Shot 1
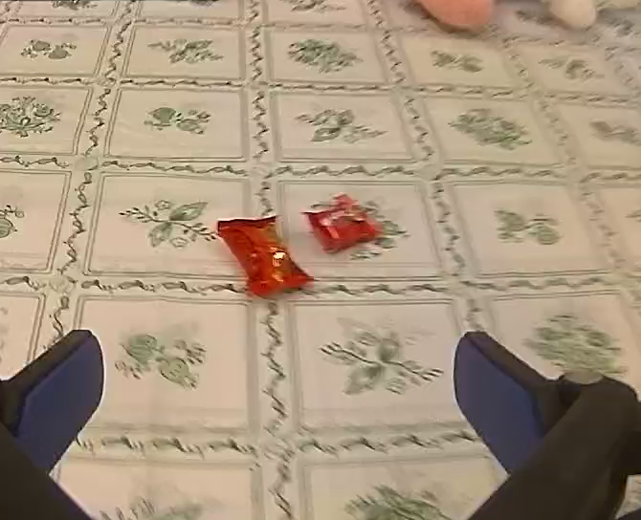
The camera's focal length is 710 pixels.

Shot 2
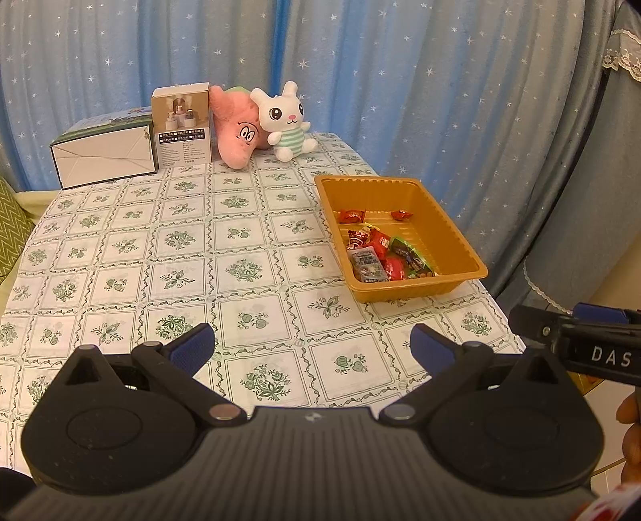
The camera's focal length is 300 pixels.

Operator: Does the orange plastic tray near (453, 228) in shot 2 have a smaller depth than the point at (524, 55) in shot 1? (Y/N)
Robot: Y
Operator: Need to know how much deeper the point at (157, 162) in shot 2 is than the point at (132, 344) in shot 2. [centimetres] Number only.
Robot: 30.5
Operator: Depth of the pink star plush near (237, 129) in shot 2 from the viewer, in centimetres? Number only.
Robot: 63.8
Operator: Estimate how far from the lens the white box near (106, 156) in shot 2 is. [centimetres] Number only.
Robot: 54.2
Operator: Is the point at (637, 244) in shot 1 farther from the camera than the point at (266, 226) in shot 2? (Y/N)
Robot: N
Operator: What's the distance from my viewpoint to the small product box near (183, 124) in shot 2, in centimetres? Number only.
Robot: 58.4
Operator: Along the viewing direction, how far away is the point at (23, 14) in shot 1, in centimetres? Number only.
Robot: 50.3
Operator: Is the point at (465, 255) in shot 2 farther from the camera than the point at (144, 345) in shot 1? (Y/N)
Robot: Y
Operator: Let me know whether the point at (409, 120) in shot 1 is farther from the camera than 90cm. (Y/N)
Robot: N
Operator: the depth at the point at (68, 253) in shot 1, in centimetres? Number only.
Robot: 34.9
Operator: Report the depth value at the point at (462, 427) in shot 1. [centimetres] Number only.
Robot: 30.9
